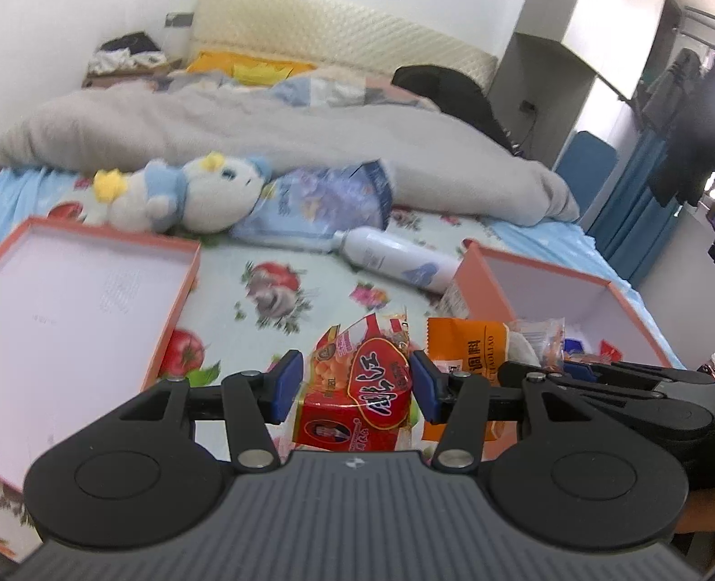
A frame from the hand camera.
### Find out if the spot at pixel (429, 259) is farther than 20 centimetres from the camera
yes

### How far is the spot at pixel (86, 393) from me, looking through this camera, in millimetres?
233 millimetres

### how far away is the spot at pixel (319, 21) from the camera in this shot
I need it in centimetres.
139.3 centimetres

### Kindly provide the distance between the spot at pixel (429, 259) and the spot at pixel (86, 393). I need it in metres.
0.461 metres

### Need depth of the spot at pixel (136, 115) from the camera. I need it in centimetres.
49.1 centimetres

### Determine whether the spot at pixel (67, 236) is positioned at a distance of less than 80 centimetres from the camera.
yes

